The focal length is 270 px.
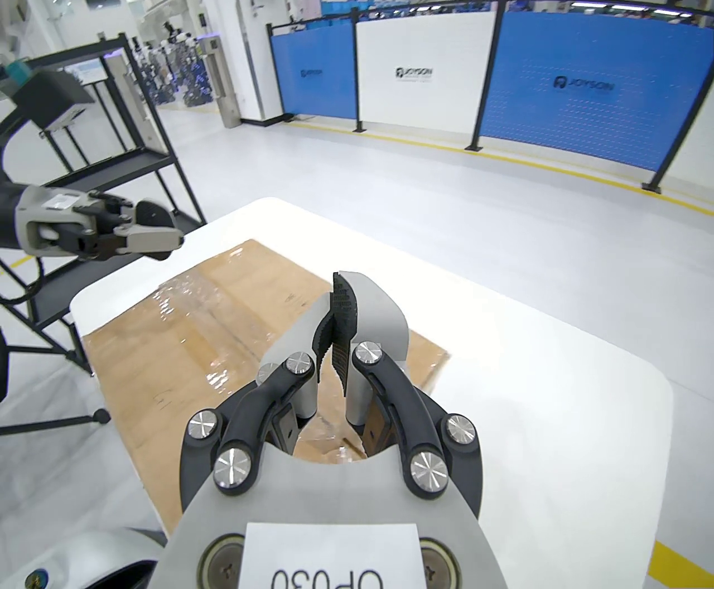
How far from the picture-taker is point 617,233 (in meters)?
1.454

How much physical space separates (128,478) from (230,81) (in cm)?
453.0

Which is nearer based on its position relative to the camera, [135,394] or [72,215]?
[72,215]

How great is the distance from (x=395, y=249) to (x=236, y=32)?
4218 mm

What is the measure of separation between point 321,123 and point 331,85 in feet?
1.629

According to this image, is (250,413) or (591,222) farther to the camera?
(591,222)

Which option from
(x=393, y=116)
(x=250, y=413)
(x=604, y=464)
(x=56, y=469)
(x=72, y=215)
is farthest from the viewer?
(x=393, y=116)

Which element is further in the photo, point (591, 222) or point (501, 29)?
point (501, 29)

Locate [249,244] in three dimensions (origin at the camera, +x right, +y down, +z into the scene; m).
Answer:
(-0.125, -0.068, 0.382)

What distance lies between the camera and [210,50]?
3291 millimetres

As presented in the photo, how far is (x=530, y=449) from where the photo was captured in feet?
1.012

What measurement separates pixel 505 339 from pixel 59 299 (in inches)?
59.63

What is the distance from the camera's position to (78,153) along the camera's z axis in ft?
8.755

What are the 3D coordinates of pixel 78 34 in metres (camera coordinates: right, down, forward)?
(-3.455, -3.541, 3.154)

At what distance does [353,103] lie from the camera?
3.025 m

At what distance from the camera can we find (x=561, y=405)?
0.338 metres

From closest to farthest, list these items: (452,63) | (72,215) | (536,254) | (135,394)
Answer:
(72,215), (135,394), (536,254), (452,63)

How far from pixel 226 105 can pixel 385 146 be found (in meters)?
2.518

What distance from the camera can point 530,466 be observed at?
0.297m

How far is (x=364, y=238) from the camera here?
0.641 meters

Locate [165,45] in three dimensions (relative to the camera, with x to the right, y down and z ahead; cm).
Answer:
(-242.2, -358.8, 356.6)

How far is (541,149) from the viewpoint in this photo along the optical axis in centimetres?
214.1

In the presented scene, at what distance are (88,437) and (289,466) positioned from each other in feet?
4.681
